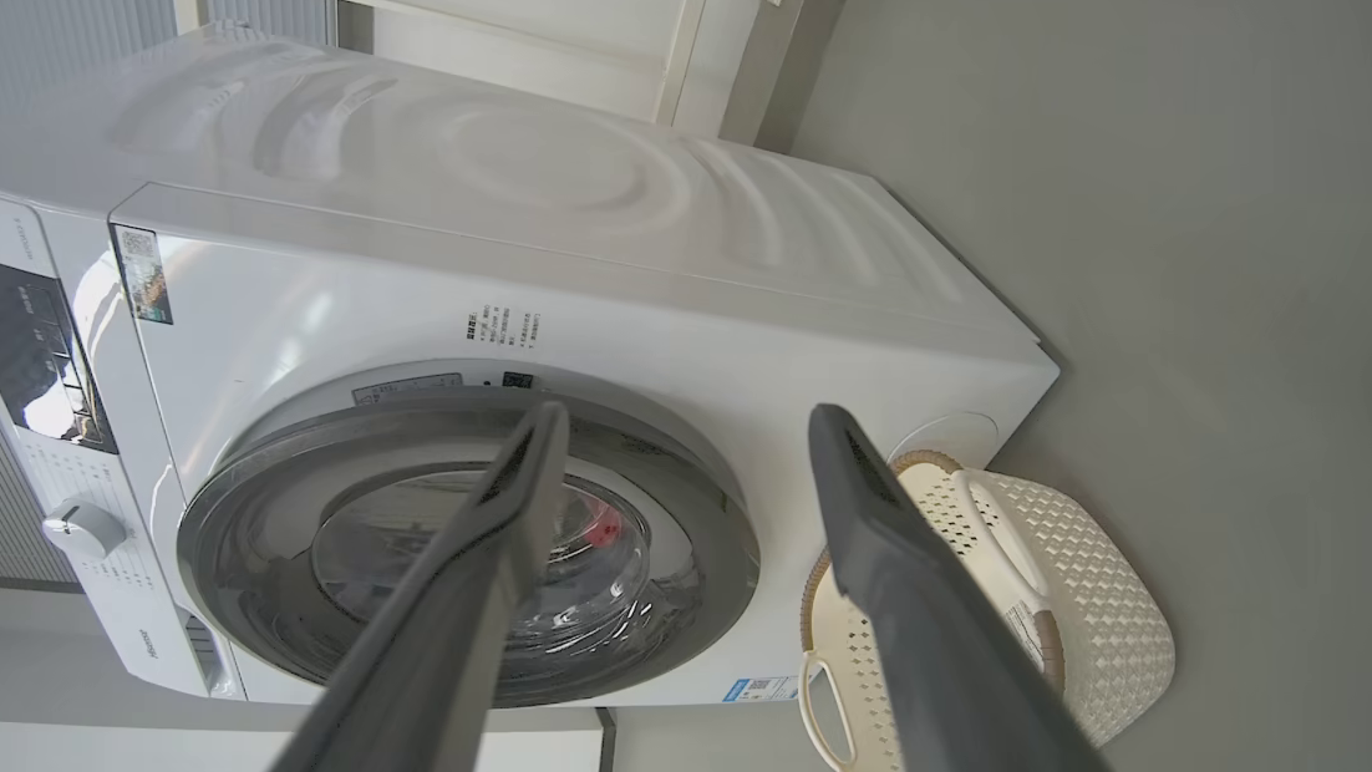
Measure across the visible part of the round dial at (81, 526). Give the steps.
Real size ≈ 5.6 cm
Opposite edges: (59, 504), (109, 554)
Size in pixels = √((109 − 59)² + (554 − 504)²) = 71 px
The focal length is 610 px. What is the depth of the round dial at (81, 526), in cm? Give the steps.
Depth = focal length × real size / size in pixels = 610 × 5.6 / 71 = 48.1 cm
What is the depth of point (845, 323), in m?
0.491
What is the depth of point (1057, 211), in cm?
59.0
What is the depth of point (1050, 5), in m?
0.626
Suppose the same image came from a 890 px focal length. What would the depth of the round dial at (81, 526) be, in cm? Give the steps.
Depth = focal length × real size / size in pixels = 890 × 5.6 / 71 = 70.2 cm
